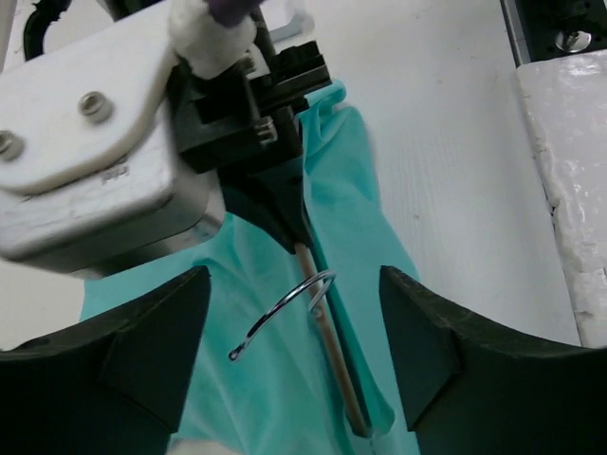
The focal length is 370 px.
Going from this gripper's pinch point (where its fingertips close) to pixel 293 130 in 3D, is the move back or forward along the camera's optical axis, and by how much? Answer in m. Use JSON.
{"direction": "back", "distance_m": 0.020}

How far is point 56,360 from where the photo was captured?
6.1 centimetres

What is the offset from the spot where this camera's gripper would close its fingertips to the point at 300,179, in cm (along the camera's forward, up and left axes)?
(2.1, 4.1, -0.3)

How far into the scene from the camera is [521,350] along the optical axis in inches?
2.49

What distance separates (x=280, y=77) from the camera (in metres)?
0.123

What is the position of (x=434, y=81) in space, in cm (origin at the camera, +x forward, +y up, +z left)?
(39.0, 16.1, -13.6)

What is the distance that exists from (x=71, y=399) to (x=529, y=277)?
1.146ft

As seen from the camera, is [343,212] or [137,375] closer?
[137,375]

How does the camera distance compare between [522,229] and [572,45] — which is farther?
[572,45]

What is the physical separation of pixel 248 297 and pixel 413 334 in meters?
0.280

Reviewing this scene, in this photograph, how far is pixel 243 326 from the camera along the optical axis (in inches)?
14.09

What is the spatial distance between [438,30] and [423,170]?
166 mm

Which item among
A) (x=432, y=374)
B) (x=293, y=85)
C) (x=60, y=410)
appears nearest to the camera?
(x=60, y=410)

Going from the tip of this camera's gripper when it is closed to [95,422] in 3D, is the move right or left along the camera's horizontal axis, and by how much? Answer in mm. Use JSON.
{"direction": "left", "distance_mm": 35}

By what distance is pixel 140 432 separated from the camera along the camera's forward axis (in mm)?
91

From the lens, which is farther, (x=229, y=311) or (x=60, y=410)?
(x=229, y=311)

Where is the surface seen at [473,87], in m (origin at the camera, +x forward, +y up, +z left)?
(0.378, 0.149, -0.172)

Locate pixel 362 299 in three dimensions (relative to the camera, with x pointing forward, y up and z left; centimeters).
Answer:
(34.7, -6.2, -5.3)

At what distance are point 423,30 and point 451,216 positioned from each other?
218 millimetres

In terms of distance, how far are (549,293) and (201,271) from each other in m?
0.304

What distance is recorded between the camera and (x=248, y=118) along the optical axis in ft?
0.315

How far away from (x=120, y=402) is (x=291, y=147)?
9.4 centimetres

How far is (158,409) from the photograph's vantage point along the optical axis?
10.1 centimetres

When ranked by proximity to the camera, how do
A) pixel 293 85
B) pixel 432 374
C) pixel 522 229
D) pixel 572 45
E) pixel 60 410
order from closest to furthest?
1. pixel 60 410
2. pixel 432 374
3. pixel 293 85
4. pixel 522 229
5. pixel 572 45

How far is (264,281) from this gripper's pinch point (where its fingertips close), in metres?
0.224

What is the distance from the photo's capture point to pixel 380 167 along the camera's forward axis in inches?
14.99

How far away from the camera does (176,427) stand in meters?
0.116
